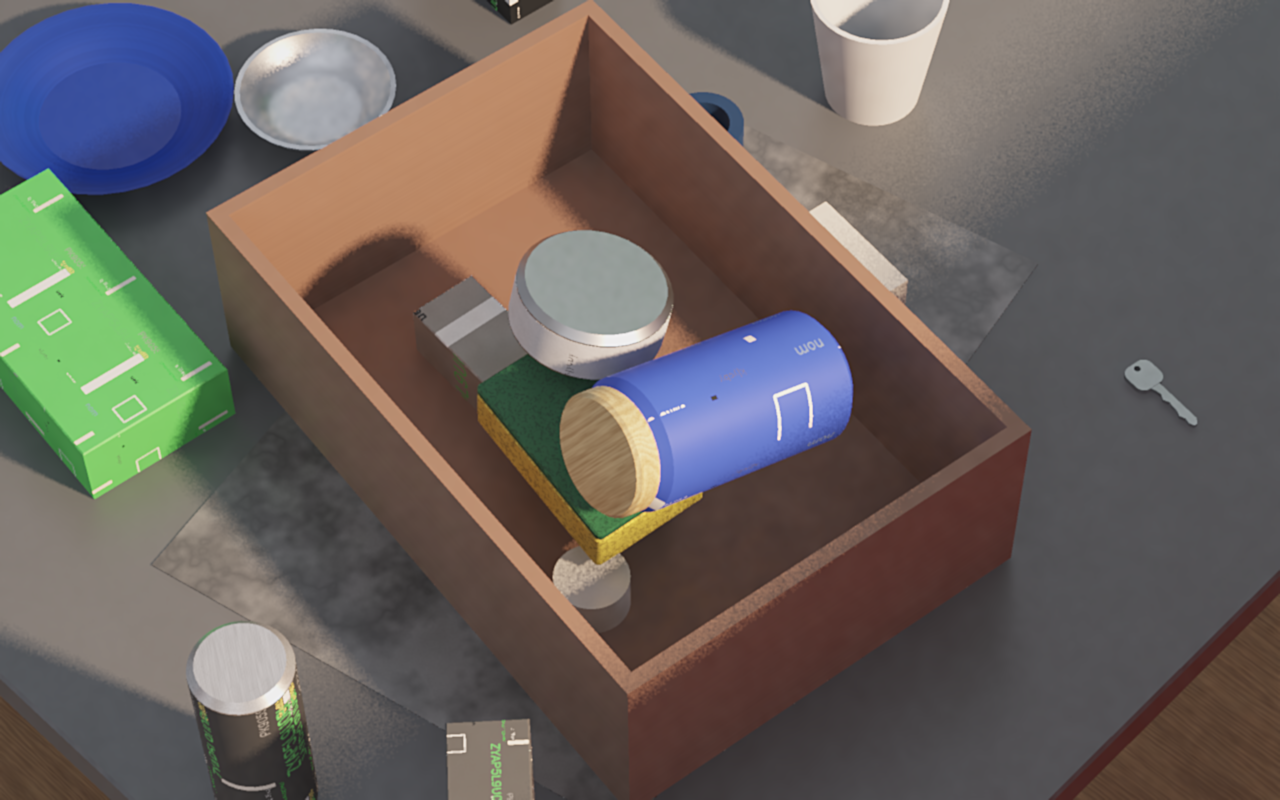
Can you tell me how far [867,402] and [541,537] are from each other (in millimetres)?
196

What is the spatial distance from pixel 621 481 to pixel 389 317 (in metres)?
0.28

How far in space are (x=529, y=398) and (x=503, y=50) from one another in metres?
0.22

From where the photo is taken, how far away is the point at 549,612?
1569 millimetres

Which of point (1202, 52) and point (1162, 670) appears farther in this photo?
point (1202, 52)

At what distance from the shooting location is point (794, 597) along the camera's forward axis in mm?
1579

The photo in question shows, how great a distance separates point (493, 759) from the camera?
1.45 meters

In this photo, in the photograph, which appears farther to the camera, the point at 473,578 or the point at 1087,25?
the point at 1087,25

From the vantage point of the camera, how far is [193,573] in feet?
5.64

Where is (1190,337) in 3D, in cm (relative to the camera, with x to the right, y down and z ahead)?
(31.5, -3.6, 181.0)

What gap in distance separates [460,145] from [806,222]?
0.22 m

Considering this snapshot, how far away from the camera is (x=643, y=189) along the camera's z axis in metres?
1.86

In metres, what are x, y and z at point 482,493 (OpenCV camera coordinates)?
(-0.087, 0.052, 1.744)

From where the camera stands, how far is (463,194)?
1838mm

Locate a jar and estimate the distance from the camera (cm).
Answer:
(706, 414), 159.5 cm

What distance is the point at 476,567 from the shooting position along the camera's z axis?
1.63 meters

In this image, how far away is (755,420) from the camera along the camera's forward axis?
1.61 m

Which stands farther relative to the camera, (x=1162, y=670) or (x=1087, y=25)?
(x=1087, y=25)
